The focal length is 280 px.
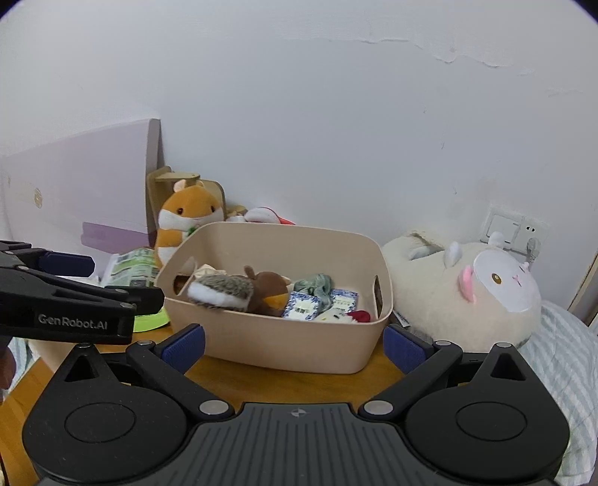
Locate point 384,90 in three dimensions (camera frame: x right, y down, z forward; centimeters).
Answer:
(16.1, -31.5, 42.6)

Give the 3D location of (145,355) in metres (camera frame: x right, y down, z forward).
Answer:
(-0.049, 0.031, 0.078)

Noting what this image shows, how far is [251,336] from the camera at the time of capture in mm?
304

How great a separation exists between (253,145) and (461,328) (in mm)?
517

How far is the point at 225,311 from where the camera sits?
0.934 feet

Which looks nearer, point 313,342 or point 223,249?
point 313,342

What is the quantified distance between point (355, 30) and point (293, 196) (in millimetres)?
378

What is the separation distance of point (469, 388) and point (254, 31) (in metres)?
0.630

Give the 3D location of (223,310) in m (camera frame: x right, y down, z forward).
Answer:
(-0.077, 0.051, 0.285)

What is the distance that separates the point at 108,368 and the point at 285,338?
0.240 metres

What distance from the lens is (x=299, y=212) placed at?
0.613 metres

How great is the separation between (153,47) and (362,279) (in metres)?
0.729

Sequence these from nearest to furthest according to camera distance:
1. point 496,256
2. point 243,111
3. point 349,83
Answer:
point 496,256 < point 349,83 < point 243,111

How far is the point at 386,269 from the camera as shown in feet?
1.179

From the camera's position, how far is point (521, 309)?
11.52 inches

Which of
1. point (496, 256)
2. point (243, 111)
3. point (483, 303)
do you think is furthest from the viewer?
point (243, 111)

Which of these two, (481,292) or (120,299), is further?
(481,292)

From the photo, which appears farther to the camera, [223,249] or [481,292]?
[223,249]

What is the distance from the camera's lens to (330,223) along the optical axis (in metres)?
0.605

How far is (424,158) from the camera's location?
0.471 meters

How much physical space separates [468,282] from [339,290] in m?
0.228

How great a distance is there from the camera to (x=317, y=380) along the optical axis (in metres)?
0.348

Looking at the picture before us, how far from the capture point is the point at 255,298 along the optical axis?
0.367 metres
